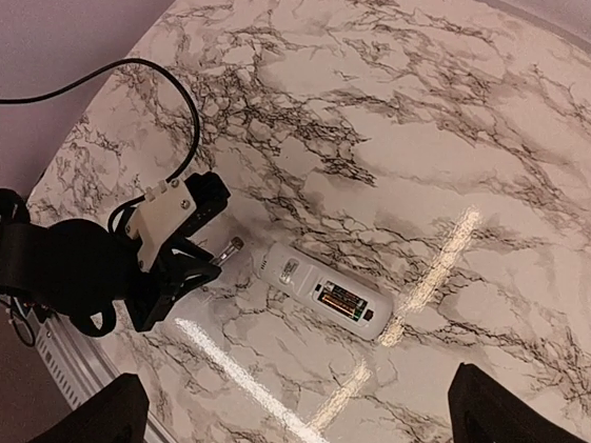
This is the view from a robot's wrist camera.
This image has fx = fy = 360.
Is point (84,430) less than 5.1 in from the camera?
yes
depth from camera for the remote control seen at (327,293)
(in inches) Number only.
13.8
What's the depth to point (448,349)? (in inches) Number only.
12.4
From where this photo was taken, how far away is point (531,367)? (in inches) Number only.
11.1
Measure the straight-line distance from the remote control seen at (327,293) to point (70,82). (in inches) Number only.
25.3
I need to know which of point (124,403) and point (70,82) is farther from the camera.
point (70,82)
